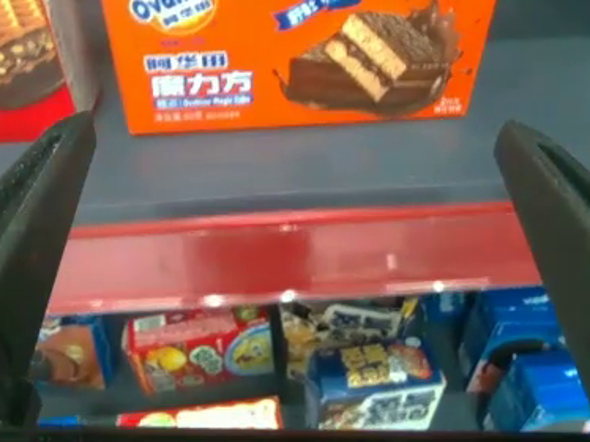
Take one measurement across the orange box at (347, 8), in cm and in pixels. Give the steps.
Actual size ≈ 15.8 cm
Endpoints: (108, 20), (494, 1)
Apparent size = √((494 − 108)² + (20 − 1)²) = 386 px
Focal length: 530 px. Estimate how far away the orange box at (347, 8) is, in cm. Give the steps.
Distance from the camera = focal length × actual size / apparent size = 530 × 15.8 / 386 = 21.7 cm
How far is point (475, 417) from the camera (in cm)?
51.2
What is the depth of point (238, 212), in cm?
21.9
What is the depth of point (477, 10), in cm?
21.9
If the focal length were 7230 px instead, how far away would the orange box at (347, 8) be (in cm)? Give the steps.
Distance from the camera = focal length × actual size / apparent size = 7230 × 15.8 / 386 = 295.9 cm
